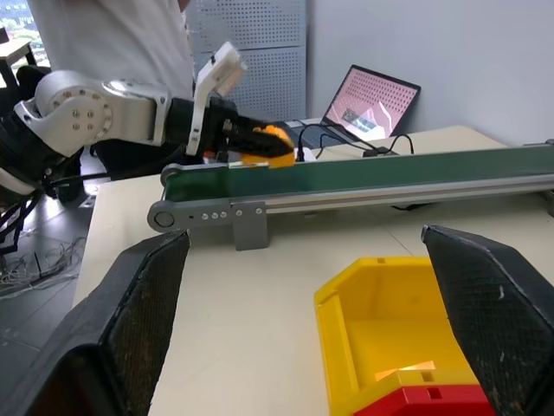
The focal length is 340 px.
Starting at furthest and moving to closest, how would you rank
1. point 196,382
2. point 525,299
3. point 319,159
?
point 319,159 → point 196,382 → point 525,299

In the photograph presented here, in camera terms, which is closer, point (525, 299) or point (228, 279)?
point (525, 299)

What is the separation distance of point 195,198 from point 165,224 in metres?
0.046

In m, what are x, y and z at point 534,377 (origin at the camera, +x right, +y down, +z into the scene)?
(0.047, 0.030, 0.060)

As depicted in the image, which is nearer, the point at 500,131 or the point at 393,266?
the point at 393,266

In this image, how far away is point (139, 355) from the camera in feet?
0.218

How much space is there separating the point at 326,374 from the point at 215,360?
4.12 inches

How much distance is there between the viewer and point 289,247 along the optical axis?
437 millimetres

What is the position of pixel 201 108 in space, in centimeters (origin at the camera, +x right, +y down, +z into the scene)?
(-6.8, -9.6, 32.8)

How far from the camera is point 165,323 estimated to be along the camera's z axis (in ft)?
0.263

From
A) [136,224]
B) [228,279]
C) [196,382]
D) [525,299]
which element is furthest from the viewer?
[136,224]

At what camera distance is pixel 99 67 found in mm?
802

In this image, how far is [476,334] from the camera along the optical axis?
7.7 cm

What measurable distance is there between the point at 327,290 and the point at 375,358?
7.1 cm

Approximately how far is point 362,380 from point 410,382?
96 millimetres

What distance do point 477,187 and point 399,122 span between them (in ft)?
2.078

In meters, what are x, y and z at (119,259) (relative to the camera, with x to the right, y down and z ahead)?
(-0.034, 0.011, 0.075)

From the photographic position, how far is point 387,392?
0.204 metres

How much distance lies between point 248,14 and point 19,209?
129.9 cm

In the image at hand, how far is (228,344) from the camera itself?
0.323 m

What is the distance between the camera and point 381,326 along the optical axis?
0.327 metres

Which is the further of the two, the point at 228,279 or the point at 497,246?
the point at 228,279

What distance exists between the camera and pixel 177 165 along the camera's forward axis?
47.6 centimetres
